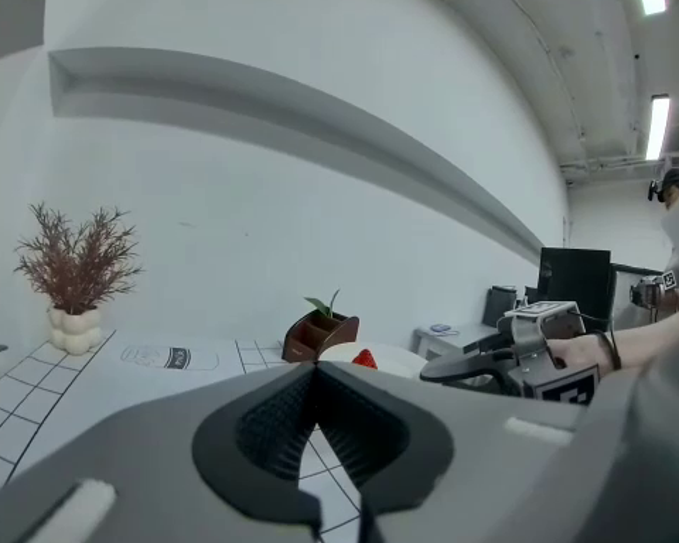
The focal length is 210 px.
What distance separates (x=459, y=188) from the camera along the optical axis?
996 mm

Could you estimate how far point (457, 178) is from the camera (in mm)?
895

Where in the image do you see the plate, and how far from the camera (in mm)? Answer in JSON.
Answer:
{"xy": [395, 359], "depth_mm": 289}

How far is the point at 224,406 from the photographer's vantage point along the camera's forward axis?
6.3cm

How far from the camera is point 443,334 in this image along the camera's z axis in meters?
0.947

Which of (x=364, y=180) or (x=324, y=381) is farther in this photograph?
(x=364, y=180)

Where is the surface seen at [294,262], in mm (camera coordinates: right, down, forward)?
(-141, -29, 664)

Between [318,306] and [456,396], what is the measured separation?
1.519 feet

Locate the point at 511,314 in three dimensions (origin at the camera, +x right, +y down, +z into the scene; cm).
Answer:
(20.2, 5.2, 21.6)

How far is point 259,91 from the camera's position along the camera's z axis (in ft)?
1.597

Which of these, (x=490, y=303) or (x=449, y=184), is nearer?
(x=449, y=184)

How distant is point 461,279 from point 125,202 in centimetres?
150.6

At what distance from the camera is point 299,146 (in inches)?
24.64

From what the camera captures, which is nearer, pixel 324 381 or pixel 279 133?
pixel 324 381

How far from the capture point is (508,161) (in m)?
1.144

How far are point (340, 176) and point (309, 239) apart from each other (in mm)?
257

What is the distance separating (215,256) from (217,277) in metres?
0.062

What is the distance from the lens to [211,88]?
450mm
